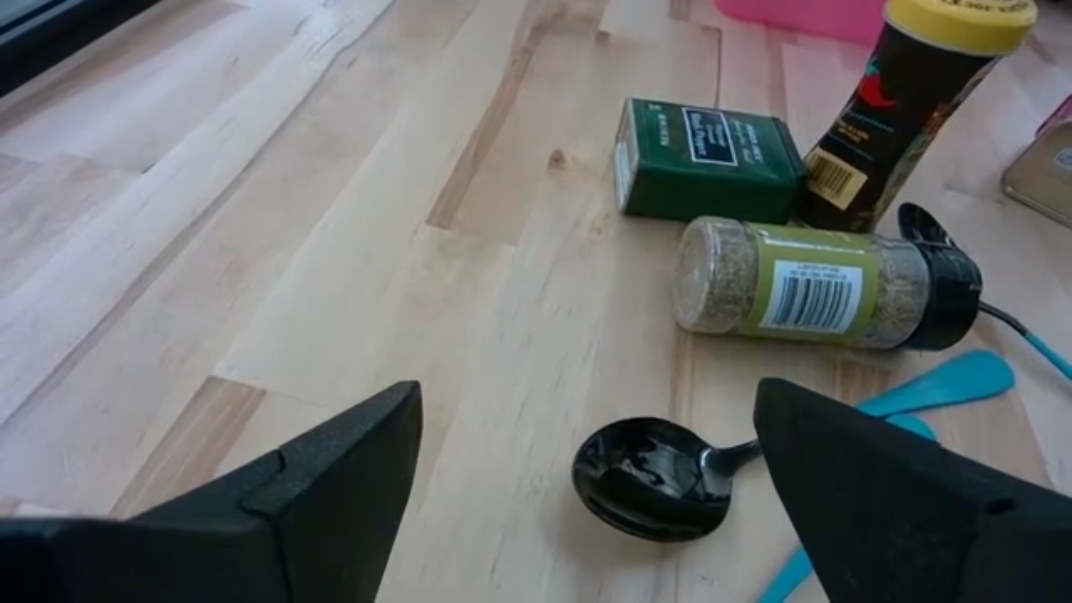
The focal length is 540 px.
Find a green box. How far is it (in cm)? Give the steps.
Location: (709, 161)
Endpoints: (616, 154), (804, 175)
Size in pixels = √((804 - 616)² + (175 - 154)²) = 189 px
Real size ≈ 8.7 cm
Depth = focal length · real size / size in pixels = 540 · 8.7 / 189 = 24.9 cm
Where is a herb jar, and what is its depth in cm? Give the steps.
Location: (873, 292)
Endpoints: (821, 340), (833, 232)
Size in pixels = √((833 - 821)² + (340 - 232)²) = 109 px
Real size ≈ 4.1 cm
Depth = focal length · real size / size in pixels = 540 · 4.1 / 109 = 20.3 cm
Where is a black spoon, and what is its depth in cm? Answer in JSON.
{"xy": [917, 225], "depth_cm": 25.2}
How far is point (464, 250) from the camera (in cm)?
24.0
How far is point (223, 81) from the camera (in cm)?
29.7
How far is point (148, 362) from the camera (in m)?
0.191
